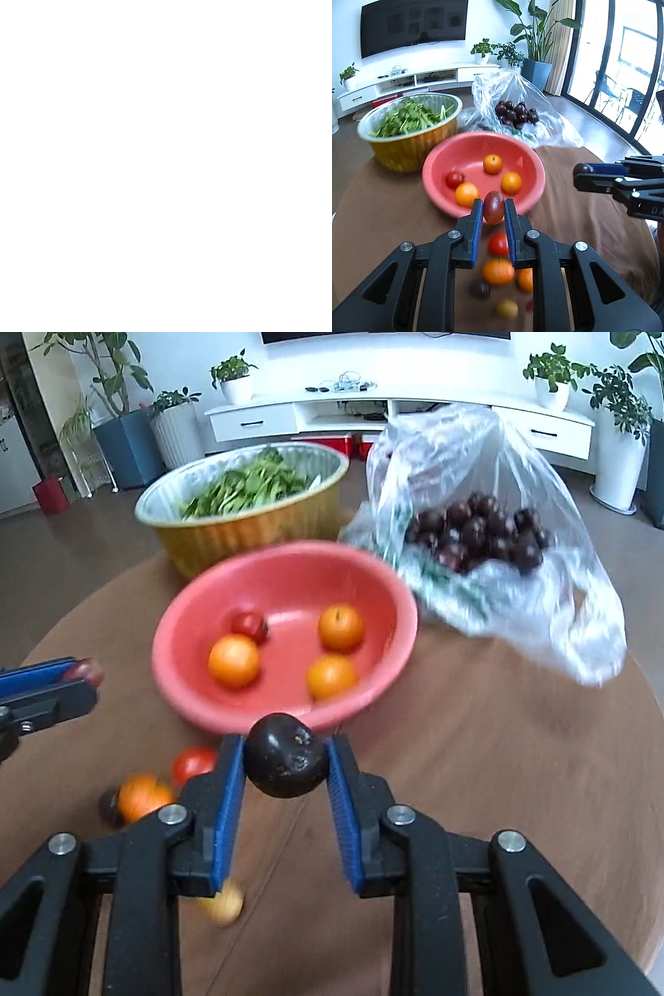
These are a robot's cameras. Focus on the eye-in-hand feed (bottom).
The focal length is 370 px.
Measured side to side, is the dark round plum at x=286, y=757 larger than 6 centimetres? Nope
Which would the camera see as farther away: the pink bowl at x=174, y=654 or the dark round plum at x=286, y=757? The pink bowl
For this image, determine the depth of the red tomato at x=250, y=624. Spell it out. Thirty-two centimetres
